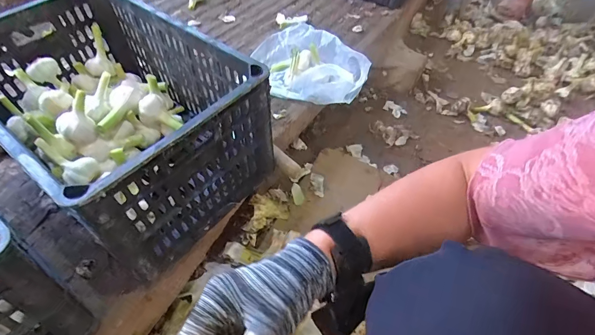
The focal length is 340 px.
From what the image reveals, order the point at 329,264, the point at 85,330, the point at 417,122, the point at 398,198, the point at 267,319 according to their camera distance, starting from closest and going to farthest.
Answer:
the point at 267,319
the point at 329,264
the point at 398,198
the point at 85,330
the point at 417,122

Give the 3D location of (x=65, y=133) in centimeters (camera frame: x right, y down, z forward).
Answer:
(-34.9, -5.1, 51.2)

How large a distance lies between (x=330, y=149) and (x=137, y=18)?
0.482m

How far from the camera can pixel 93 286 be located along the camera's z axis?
50.6cm

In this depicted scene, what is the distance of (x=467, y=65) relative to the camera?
1058 millimetres

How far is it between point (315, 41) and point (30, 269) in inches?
27.82

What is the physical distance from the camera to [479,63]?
3.482 feet

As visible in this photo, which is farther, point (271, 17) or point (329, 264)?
point (271, 17)

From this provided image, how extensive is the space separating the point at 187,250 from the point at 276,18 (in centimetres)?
75.6

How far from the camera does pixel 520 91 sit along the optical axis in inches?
37.40

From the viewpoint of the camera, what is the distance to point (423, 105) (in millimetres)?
954

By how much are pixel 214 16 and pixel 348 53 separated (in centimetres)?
50.9

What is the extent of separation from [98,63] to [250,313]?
2.077 feet

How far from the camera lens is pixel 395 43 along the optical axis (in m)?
0.993

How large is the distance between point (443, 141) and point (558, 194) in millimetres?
715

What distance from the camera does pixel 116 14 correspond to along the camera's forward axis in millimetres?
646

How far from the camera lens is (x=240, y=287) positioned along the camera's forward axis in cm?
24.3

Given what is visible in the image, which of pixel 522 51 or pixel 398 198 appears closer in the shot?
pixel 398 198

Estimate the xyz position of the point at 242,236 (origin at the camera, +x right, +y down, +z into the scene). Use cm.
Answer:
(-10.9, 13.6, 67.6)

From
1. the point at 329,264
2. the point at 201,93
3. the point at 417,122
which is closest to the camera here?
the point at 329,264

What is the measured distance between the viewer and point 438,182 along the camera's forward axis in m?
0.327

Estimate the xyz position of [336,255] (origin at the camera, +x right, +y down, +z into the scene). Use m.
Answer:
(0.032, 0.072, 0.280)

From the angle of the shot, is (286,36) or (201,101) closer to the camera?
(201,101)
